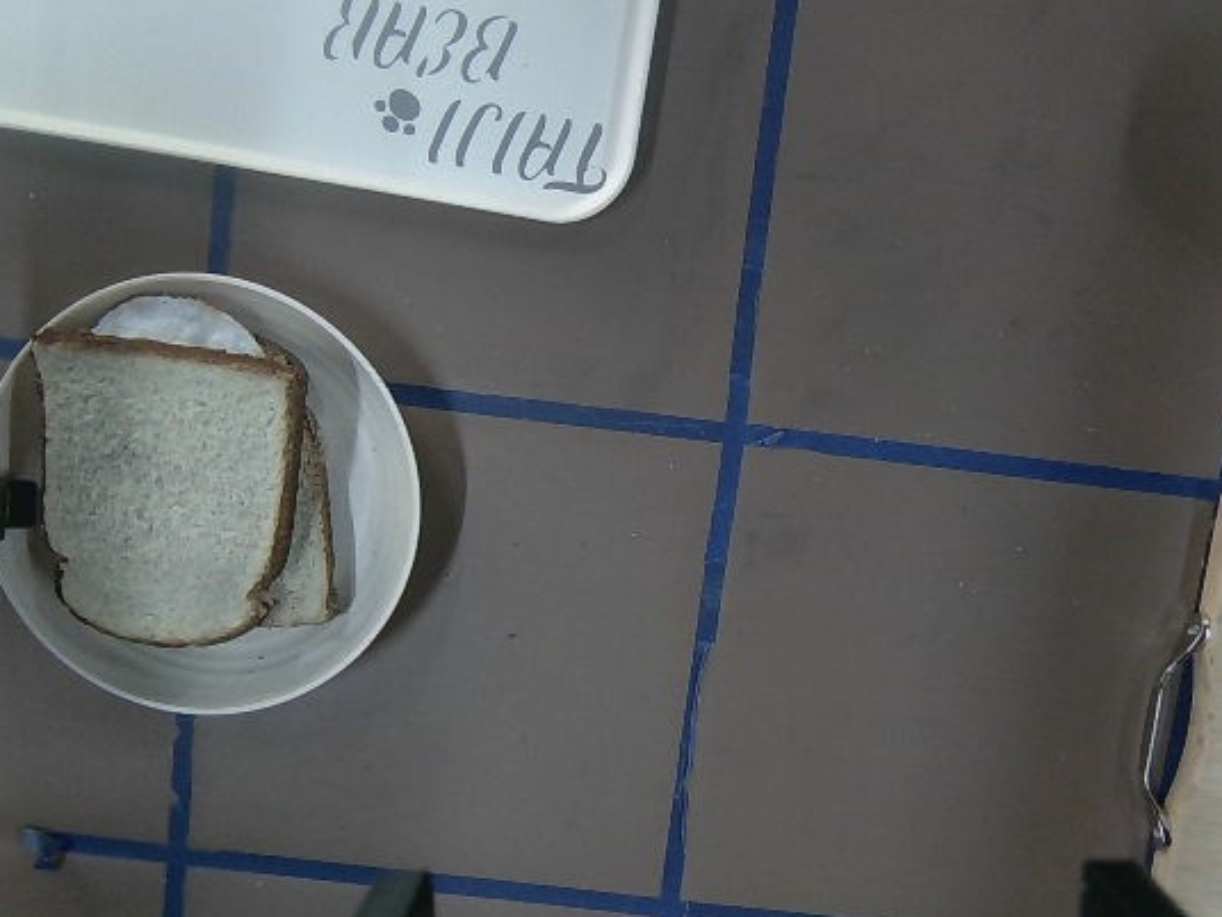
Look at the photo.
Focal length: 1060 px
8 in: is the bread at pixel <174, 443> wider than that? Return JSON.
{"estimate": false}

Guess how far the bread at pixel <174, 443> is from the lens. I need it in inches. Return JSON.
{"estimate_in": 18.0}

